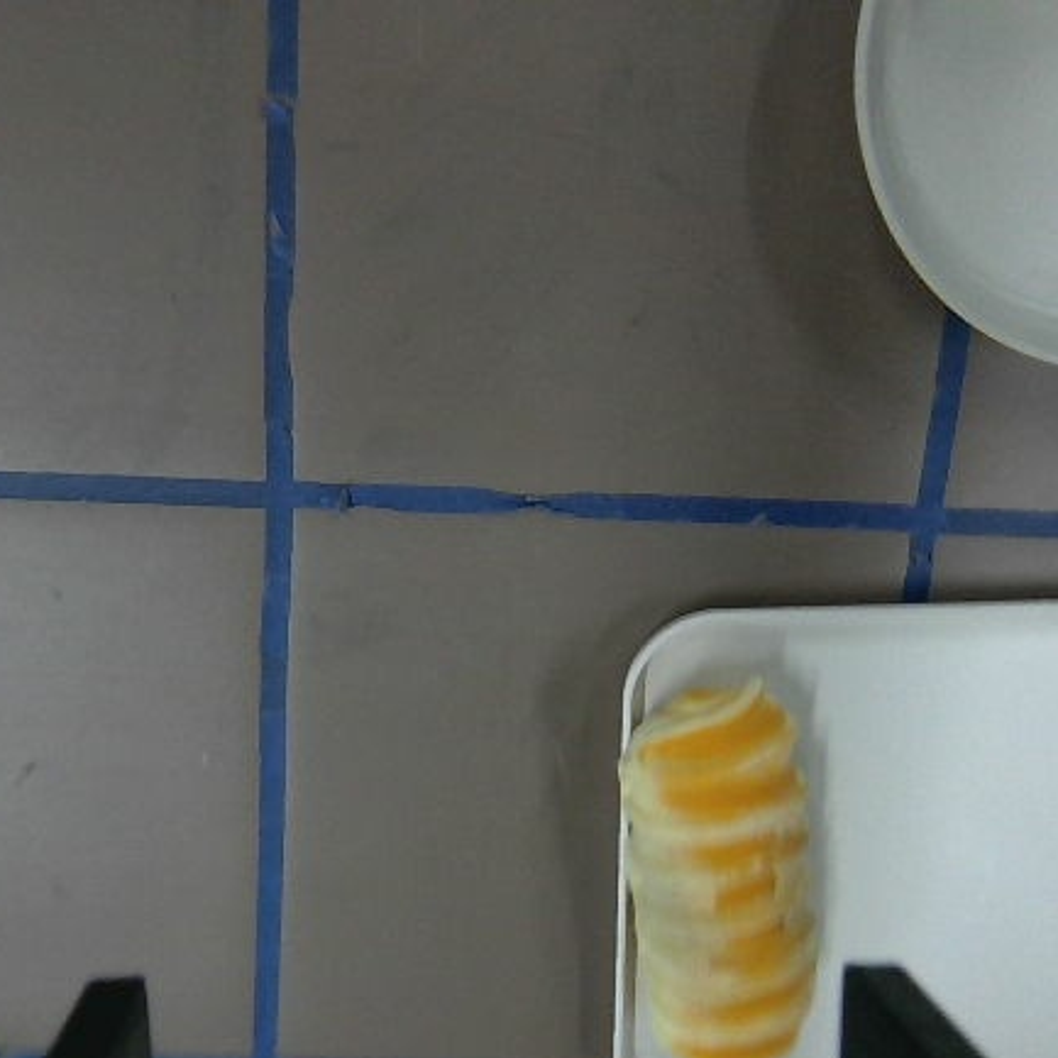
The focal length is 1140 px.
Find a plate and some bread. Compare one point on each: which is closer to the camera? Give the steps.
Plate: pixel (993, 744), depth ≈ 43.1 cm
Bread: pixel (709, 780), depth ≈ 38.8 cm
Depths: 38.8 < 43.1
Closer to the camera: bread
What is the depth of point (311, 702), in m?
0.42
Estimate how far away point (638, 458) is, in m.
0.40
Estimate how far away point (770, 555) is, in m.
0.41
